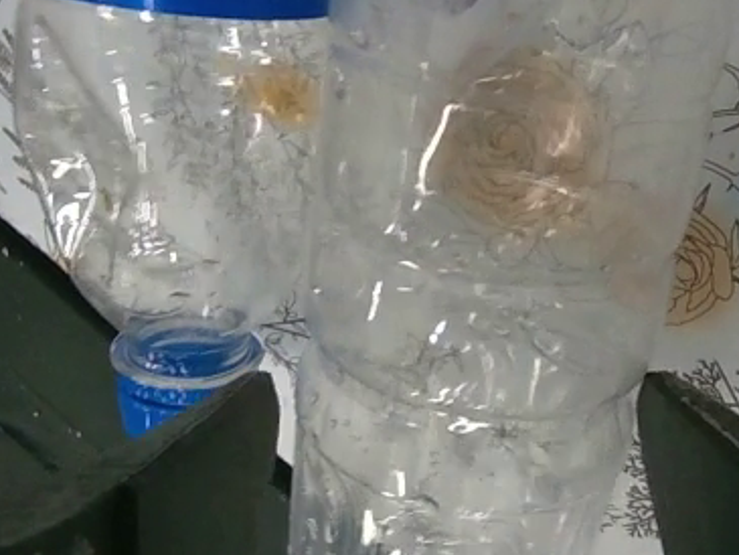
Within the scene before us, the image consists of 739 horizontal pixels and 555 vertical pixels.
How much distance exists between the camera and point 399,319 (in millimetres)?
131

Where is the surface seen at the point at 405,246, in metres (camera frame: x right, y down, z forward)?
(0.006, -0.005, 0.128)

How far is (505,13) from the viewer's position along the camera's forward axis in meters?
0.11

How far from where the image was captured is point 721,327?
15.7 cm

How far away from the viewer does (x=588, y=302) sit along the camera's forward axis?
0.406ft

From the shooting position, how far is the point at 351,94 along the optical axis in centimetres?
13.0

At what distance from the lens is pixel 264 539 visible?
0.779ft

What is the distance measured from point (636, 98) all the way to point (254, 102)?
61 millimetres

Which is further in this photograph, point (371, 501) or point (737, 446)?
point (371, 501)

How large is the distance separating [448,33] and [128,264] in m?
0.07

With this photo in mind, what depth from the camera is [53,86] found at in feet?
0.46

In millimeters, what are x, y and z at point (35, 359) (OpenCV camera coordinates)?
(-101, 25, 254)

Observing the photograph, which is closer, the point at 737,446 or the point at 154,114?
the point at 737,446

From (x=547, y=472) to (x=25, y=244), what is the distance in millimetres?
176

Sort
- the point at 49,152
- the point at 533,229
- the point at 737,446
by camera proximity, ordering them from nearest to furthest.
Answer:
1. the point at 737,446
2. the point at 533,229
3. the point at 49,152

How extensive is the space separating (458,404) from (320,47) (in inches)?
2.50

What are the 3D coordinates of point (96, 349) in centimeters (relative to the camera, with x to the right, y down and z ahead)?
(-7.9, 2.1, 24.2)

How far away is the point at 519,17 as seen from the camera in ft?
0.37

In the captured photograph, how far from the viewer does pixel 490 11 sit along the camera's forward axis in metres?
0.11

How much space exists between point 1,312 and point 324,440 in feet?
0.50

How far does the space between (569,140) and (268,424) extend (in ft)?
0.25

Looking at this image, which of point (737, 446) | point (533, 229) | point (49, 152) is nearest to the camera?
point (737, 446)

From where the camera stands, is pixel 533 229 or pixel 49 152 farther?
pixel 49 152
